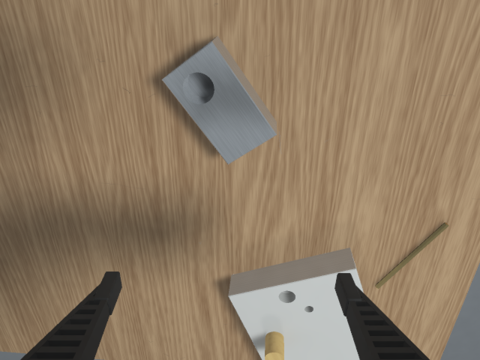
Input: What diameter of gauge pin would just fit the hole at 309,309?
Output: 7 millimeters
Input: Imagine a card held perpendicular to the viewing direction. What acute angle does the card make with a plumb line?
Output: 61 deg
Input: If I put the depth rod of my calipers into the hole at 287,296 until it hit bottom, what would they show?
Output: 10 millimeters
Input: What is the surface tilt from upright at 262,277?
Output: 0 deg
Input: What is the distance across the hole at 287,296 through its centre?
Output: 12 millimeters
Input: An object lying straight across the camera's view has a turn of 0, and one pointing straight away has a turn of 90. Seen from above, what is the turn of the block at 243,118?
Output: 55 deg
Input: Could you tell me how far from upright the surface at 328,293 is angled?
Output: 90 deg
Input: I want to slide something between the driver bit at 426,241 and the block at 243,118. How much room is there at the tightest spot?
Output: 136 millimeters
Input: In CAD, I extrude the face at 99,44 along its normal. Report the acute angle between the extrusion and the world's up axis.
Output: 0 deg
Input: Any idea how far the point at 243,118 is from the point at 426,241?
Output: 160 millimeters
